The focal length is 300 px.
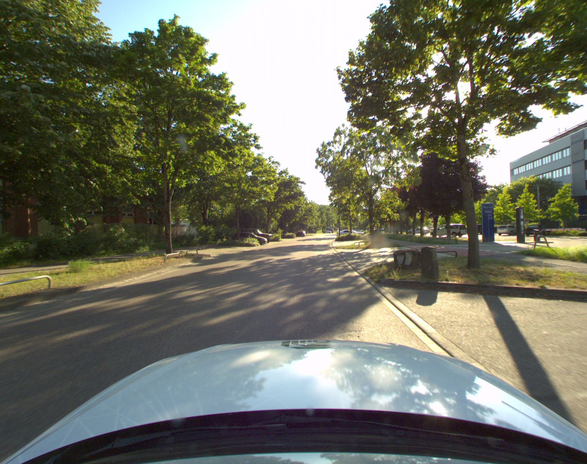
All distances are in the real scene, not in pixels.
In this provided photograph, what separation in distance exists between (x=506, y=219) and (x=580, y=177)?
866 inches

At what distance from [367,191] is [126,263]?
17463 mm

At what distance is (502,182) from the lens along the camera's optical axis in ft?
250

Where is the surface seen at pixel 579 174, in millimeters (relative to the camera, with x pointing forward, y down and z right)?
(55164, -10676, 53950)

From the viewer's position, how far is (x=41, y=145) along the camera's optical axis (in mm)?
10931

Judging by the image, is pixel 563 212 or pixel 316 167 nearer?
pixel 316 167

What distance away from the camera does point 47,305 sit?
694 centimetres

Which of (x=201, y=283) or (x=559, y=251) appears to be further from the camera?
(x=559, y=251)

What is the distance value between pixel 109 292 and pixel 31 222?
85.4 ft

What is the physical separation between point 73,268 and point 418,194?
31.7 metres

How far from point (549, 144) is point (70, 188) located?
3339 inches

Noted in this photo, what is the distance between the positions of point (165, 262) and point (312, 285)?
853 centimetres

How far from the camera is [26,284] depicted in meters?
8.82

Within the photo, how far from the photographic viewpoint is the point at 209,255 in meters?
18.9

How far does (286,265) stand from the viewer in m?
12.8

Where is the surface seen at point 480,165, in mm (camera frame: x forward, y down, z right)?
(30744, -6821, 19524)

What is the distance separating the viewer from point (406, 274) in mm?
8263

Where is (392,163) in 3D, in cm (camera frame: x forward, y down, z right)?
(2281, -515, 760)

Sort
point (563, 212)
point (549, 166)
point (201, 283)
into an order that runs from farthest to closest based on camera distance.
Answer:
1. point (549, 166)
2. point (563, 212)
3. point (201, 283)

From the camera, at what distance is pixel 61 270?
471 inches

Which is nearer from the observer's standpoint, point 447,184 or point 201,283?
point 201,283

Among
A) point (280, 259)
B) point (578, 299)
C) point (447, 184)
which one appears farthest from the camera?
point (447, 184)

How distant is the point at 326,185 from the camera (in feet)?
135
